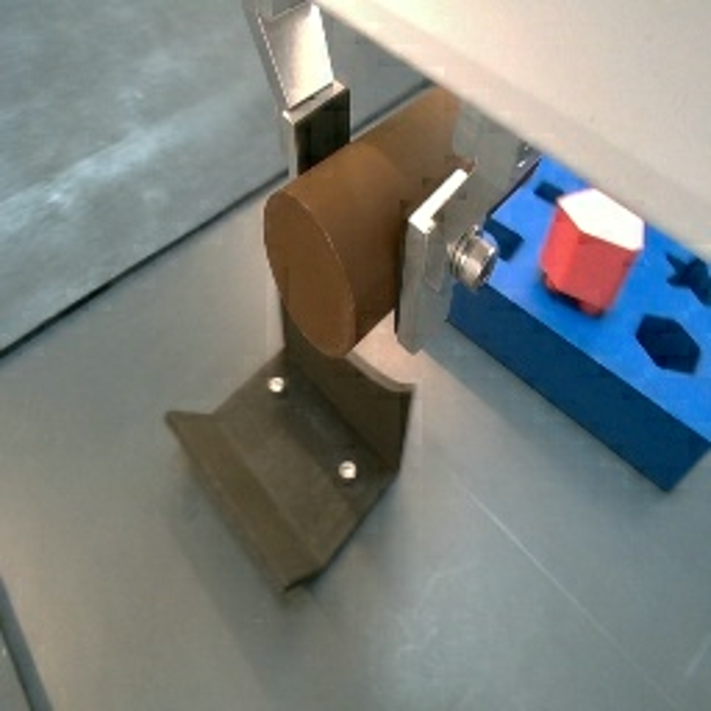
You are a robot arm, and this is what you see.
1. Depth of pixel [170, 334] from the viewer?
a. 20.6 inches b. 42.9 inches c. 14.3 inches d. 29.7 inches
c
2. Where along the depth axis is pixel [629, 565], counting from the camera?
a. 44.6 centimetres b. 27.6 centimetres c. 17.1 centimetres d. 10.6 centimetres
b
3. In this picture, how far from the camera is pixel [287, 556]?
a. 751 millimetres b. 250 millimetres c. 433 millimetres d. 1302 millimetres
b
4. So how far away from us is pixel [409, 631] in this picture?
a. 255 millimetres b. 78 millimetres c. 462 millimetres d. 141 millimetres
a
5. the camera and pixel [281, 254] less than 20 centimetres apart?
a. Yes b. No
a
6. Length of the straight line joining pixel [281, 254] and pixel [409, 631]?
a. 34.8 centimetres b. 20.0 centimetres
b
